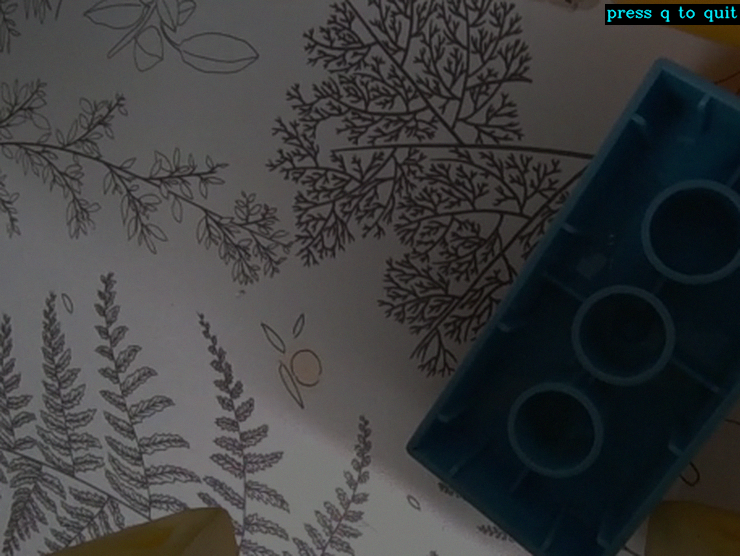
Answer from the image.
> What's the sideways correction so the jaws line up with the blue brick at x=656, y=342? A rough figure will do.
3 centimetres right
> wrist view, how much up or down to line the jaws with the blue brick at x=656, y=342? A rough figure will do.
3 centimetres up
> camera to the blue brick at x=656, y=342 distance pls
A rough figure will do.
roughly 8 centimetres
